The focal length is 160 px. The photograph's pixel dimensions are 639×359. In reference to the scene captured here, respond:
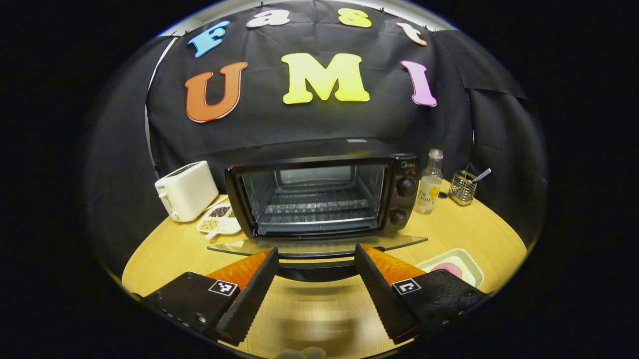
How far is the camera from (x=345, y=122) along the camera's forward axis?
526 mm

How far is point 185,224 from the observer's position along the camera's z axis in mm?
342

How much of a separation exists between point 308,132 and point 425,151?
513 millimetres

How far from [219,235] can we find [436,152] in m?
0.560

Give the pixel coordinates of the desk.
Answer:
(464, 234)

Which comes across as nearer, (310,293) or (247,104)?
(310,293)

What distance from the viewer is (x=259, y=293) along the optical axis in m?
0.081

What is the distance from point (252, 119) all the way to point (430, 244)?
0.663 m

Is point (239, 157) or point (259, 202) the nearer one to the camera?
point (259, 202)

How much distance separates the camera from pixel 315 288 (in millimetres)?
194

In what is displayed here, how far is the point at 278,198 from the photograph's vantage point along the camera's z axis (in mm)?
388

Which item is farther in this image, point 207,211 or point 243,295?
point 207,211

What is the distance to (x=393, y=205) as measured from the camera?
247 mm

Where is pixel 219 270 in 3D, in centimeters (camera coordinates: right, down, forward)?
(-7.4, 7.5, 8.6)

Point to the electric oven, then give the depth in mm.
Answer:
[319, 192], 415 mm

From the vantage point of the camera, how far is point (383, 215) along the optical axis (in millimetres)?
261

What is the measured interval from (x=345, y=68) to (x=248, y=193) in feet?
1.999

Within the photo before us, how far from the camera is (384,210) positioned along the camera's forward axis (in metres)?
0.257

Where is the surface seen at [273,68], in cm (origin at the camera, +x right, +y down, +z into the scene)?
(-17.0, -50.0, 43.8)
